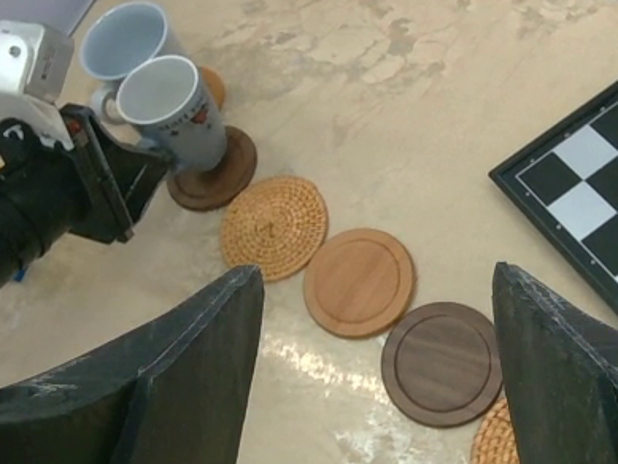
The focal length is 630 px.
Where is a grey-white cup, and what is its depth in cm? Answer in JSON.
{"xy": [164, 99], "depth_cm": 51.5}
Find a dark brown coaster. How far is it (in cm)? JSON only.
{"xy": [439, 359], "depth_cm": 44.6}
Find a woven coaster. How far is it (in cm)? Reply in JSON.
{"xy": [277, 221], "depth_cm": 53.3}
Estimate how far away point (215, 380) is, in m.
0.11
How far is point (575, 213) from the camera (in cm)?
45.6
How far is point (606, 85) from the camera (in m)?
0.53
